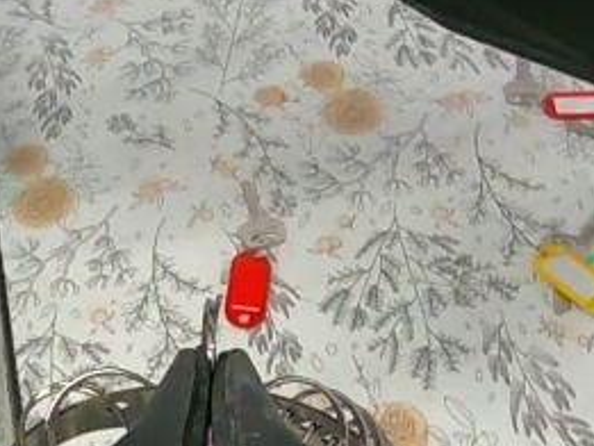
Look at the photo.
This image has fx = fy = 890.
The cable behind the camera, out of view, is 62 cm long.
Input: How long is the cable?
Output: The cable is 62 cm long.
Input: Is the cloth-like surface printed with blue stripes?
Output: No, with grey sprigs and tan flowers.
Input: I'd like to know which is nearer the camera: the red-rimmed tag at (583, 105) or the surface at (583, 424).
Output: The surface at (583, 424)
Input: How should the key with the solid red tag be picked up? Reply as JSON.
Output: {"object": "key with solid red tag", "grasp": "pinch the tag by its long sides", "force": "gentle", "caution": "avoid pressing hard on the surface below"}
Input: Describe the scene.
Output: Keys with colored plastic tags lie spread out on a pale surface printed with grey sprigs and tan flowers. Dark gripper parts and curved metallic pieces show at the bottom edge. Another dark shape covers the top right corner.
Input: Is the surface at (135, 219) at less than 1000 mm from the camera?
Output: Yes
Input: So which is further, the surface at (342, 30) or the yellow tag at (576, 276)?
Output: The surface at (342, 30)
